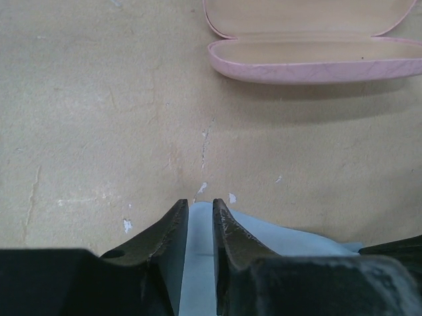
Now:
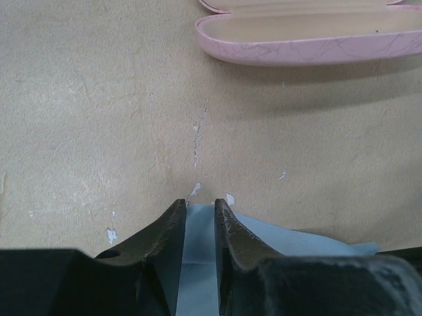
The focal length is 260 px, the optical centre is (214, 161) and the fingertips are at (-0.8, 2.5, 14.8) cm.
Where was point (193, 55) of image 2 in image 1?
[204, 72]
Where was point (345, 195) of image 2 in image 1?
[334, 199]
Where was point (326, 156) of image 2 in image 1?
[317, 163]
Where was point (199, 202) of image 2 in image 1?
[205, 199]
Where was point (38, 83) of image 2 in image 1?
[72, 91]
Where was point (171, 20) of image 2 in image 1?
[186, 43]
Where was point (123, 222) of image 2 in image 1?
[138, 214]
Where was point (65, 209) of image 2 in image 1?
[88, 200]
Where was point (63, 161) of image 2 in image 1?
[89, 158]
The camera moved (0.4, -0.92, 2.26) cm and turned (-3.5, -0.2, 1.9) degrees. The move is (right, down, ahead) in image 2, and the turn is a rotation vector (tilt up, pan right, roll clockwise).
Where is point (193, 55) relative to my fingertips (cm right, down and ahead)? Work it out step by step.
Match in image 1: (204, 72)
Lens distortion: small
Corrected for the turn = (204, 72) rotated by (3.5, 0.2, -1.9) degrees = (201, 54)
Disparity in x = 201 - 193 = 8 px, too small to triangulate
Estimated depth ~ 15.7 cm
Right of the camera = (x - centre x) * depth / focal length = (193 - 214) * 15.7 / 260 = -1.3 cm
Down from the camera = (y - centre y) * depth / focal length = (55 - 161) * 15.7 / 260 = -6.4 cm
Offset = (right, down, depth) - fingertips = (-1.3, -6.4, 15.7) - (-0.8, 2.5, 14.8) = (-0.5, -8.9, 0.9) cm
Between the fingers? no
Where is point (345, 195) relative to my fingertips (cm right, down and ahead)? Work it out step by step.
Match in image 1: (334, 199)
Lens distortion: small
Corrected for the turn = (334, 199) rotated by (3.5, 0.2, -1.9) degrees = (335, 179)
Disparity in y = 179 - 195 = -16 px
Pixels from centre = 179 - 161 = 18 px
Depth = (focal length * move down - pixels from centre * move ahead) / disparity = (260 * (-0.92) - 18 * 2.26) / (-16) = (-239.2 - 40.68) / (-16) = -279.88 / (-16) = 17.5 cm
Right of the camera = (x - centre x) * depth / focal length = (345 - 214) * 17.5 / 260 = 8.8 cm
Down from the camera = (y - centre y) * depth / focal length = (195 - 161) * 17.5 / 260 = 2.3 cm
Offset = (right, down, depth) - fingertips = (8.8, 2.3, 17.5) - (-0.8, 2.5, 14.8) = (9.6, -0.2, 2.7) cm
Between the fingers? no
